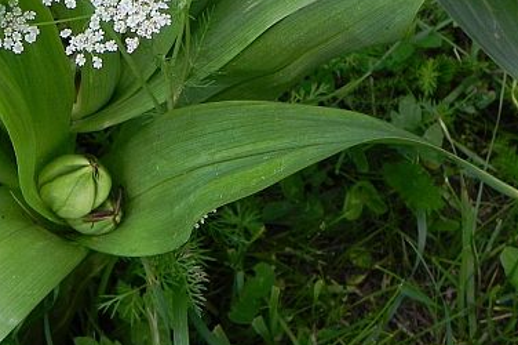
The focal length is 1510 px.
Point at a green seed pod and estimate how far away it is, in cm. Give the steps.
Position in the image: (73, 185)
Endpoints: (39, 191), (110, 180)
Span in pixels = √((110 - 39)² + (191 - 180)²) = 72 px
Actual span ≈ 2.1 cm
Distance = focal length × actual span / span in pixels = 1510 × 2.1 / 72 = 44.0 cm
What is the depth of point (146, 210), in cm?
43.9
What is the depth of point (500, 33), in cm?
48.7
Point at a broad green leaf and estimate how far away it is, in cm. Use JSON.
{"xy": [228, 164], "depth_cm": 42.2}
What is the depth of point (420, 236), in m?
0.549
